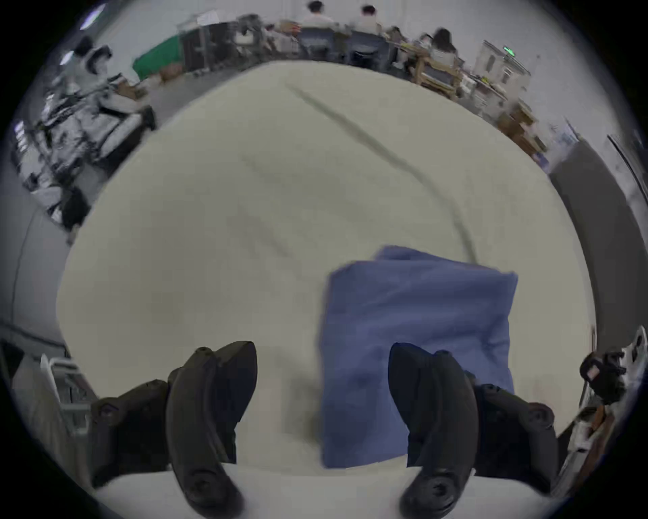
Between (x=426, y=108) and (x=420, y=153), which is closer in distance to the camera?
(x=420, y=153)

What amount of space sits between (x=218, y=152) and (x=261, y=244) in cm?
22.1

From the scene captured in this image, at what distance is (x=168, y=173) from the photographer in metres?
0.260

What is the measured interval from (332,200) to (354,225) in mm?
46

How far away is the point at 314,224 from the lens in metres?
0.223

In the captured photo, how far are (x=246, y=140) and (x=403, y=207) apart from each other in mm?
295

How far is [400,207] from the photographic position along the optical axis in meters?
0.241

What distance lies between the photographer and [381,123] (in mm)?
341

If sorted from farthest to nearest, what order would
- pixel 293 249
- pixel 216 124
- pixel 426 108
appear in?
pixel 426 108
pixel 216 124
pixel 293 249

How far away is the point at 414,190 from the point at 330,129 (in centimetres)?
19.7

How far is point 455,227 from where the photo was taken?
236 mm

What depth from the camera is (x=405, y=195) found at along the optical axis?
0.251 metres

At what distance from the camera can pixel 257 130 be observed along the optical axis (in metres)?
0.305

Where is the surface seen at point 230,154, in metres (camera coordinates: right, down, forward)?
(-0.161, -0.182, 0.274)

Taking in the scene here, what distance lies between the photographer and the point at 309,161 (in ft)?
0.881

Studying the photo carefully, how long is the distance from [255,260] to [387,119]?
16.70 inches

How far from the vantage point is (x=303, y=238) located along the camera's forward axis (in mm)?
218

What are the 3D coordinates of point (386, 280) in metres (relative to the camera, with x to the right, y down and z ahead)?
(0.068, 0.022, 0.201)

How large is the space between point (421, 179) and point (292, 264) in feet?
0.801

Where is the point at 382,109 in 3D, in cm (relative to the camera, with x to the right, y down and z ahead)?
(15.1, -39.2, 38.3)

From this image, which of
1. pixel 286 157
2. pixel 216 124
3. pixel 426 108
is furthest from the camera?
pixel 426 108

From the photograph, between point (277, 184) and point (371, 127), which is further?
point (371, 127)

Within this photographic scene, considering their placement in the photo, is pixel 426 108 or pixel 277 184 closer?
pixel 277 184
